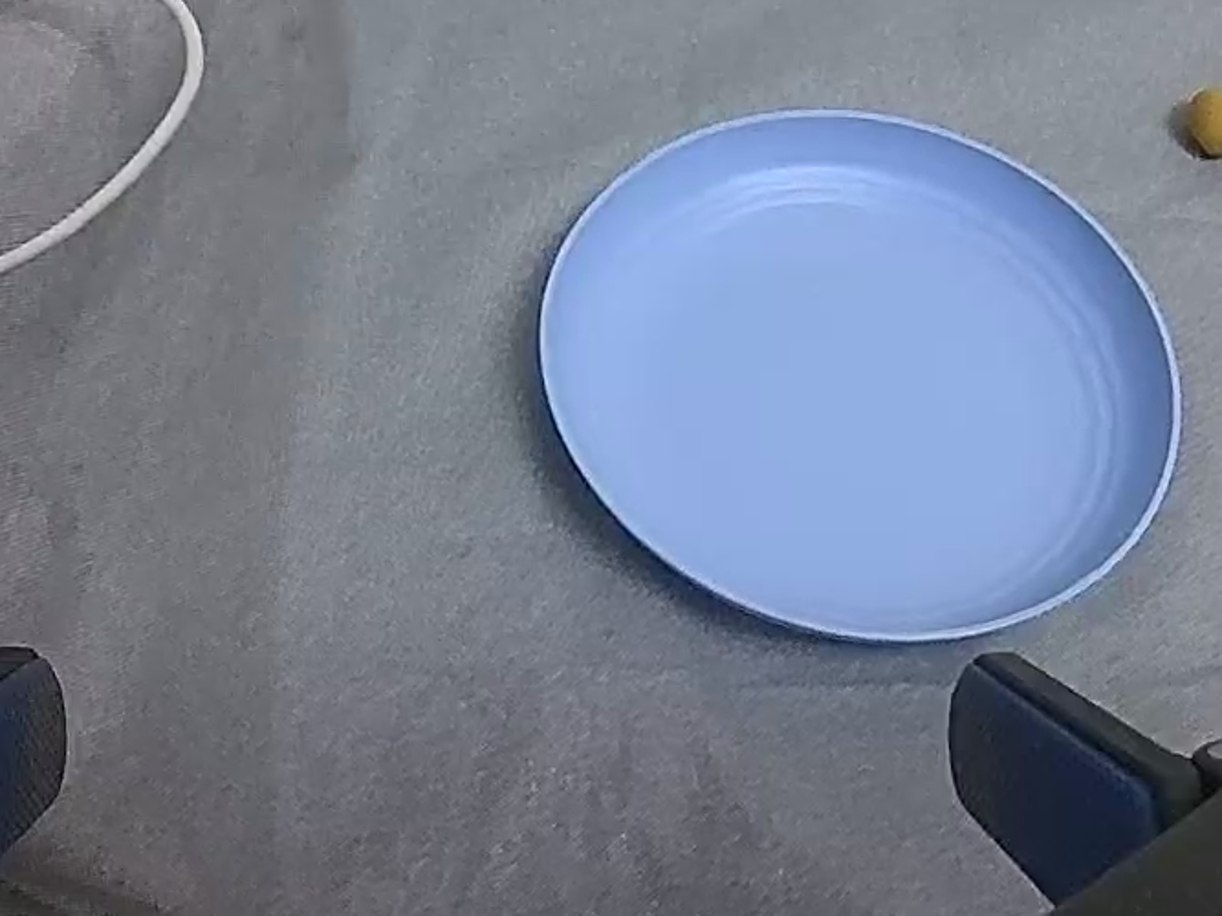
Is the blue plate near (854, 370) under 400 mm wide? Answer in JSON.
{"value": true}
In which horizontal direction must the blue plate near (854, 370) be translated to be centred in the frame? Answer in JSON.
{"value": "left"}
